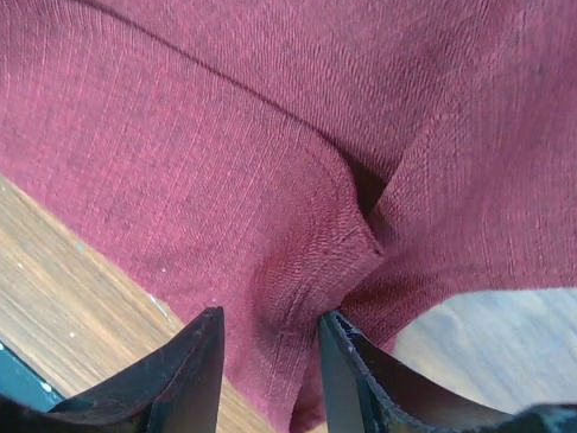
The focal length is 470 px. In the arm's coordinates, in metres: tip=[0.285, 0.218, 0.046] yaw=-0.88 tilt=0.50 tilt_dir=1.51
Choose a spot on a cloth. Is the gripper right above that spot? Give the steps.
Cloth: at (286, 145)
Going straight down, the gripper lands at: (274, 308)
Offset right in the image ≈ -0.006 m (measured parallel to the ground, though from here the point appears right of the landing spot)
Offset up in the image ≈ 0.046 m
Image right, in the arm's axes = (cos(yaw), sin(yaw)) = (cos(-0.88), sin(-0.88)) = (0.637, -0.771)
Image up, in the arm's axes = (-sin(yaw), cos(yaw)) = (0.771, 0.637)
Move = offset right · image right + offset up · image up = -0.006 · (0.637, -0.771) + 0.046 · (0.771, 0.637) = (0.032, 0.034) m
New position = tip + move = (0.285, 0.218) + (0.032, 0.034) = (0.317, 0.252) m
Distance to move = √(0.032² + 0.034²) = 0.047 m
Lined up (within 0.02 m)? 0.047 ≥ 0.02, so no
